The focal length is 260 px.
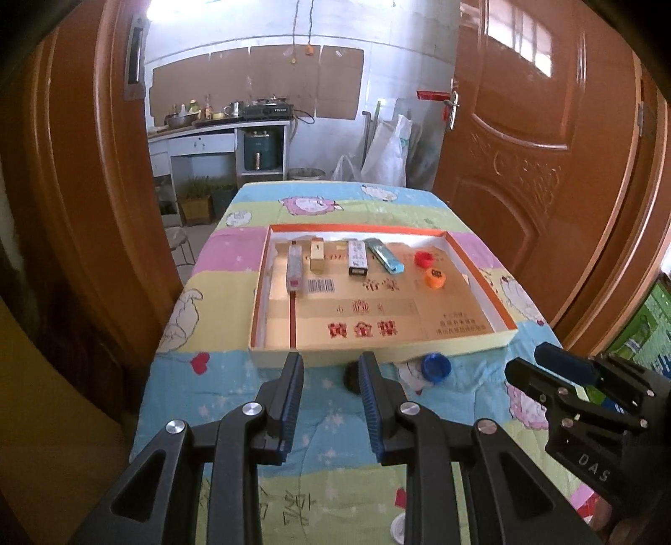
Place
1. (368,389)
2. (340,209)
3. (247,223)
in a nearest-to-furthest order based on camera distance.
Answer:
(368,389) < (247,223) < (340,209)

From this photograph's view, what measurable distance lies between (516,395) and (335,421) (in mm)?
204

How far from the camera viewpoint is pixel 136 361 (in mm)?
201

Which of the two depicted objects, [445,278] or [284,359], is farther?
[445,278]

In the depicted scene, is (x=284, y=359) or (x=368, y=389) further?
(x=284, y=359)

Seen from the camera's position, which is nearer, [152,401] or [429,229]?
[152,401]

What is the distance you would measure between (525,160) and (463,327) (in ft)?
2.096

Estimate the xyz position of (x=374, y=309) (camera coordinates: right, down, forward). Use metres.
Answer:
(0.048, 0.020, 0.299)

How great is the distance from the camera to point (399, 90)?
1596 millimetres

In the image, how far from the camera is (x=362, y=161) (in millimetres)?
1876

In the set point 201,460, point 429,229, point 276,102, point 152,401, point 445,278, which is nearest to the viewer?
point 201,460

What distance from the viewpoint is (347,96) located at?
1623 millimetres

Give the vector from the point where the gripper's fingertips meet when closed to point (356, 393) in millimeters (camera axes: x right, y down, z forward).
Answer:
(21, 57, 92)

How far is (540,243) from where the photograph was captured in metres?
0.534

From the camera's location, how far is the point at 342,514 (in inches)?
5.51

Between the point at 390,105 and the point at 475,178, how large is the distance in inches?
57.02

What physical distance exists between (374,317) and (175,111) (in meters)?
2.394

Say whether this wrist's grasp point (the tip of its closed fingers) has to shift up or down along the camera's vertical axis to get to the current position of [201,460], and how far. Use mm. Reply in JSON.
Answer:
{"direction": "down", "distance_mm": 20}

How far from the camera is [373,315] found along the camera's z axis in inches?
11.51

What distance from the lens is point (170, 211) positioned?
167.5cm

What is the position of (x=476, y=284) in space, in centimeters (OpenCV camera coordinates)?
(20.9, -1.2, 33.7)

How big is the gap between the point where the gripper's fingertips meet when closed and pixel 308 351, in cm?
9.1

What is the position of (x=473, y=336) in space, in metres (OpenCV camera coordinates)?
(0.147, 0.046, 0.240)

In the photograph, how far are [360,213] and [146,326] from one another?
433mm

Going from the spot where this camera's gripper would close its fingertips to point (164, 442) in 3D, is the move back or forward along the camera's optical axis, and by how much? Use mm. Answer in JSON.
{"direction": "back", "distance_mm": 76}

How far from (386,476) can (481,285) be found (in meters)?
0.281

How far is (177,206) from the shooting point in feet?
5.211
